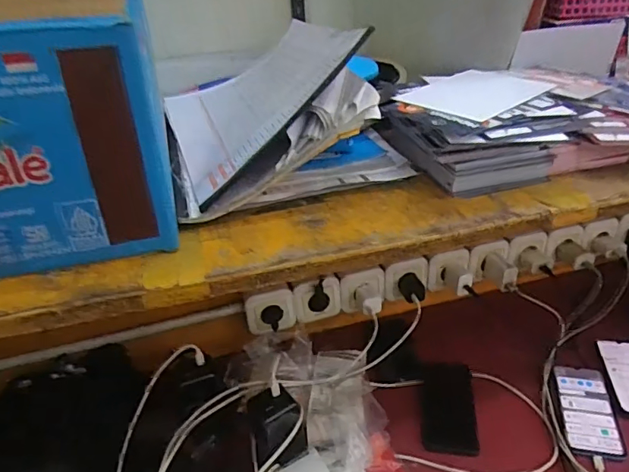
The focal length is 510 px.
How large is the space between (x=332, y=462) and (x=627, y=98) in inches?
21.37

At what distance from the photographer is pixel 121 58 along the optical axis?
33.1 cm

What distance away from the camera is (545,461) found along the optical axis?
26.98 inches

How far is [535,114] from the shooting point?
0.473m

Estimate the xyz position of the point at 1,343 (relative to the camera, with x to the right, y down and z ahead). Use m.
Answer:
(-0.440, 0.151, 0.711)

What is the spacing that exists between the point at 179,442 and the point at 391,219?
0.395m

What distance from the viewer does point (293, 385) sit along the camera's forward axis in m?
0.743

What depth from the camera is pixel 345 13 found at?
68.6 cm

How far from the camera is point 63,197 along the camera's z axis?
36.4 cm

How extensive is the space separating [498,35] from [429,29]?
86 millimetres

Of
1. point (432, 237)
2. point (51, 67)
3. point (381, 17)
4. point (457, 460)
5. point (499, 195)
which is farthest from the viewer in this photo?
point (457, 460)

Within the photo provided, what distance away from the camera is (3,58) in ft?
1.012

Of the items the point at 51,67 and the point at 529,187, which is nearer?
the point at 51,67

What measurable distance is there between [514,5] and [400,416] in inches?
22.89

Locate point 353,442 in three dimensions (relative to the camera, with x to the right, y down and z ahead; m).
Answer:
(0.048, 0.253, 0.620)

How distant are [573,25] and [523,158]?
11.12 inches

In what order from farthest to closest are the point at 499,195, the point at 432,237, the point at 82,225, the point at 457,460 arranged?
the point at 457,460 > the point at 499,195 > the point at 432,237 > the point at 82,225

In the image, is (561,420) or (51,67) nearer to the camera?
(51,67)

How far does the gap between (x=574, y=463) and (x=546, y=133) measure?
0.488 meters

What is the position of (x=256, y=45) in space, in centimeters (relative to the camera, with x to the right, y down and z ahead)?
(-8.3, -27.2, 71.9)

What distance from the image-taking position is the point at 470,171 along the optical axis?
49.0cm

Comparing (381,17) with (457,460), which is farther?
(457,460)

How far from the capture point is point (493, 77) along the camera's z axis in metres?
0.567
